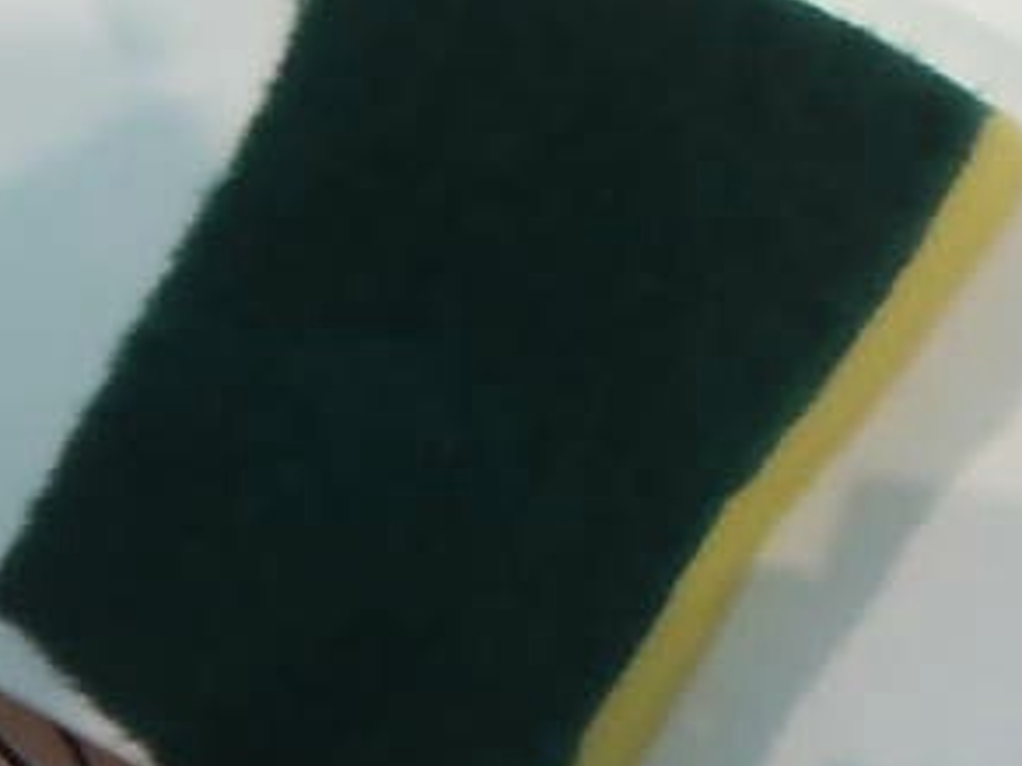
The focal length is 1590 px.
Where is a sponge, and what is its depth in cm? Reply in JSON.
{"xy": [582, 225], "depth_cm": 15.2}
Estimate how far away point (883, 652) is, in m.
0.16
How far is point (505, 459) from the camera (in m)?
0.15
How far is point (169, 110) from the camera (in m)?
0.21
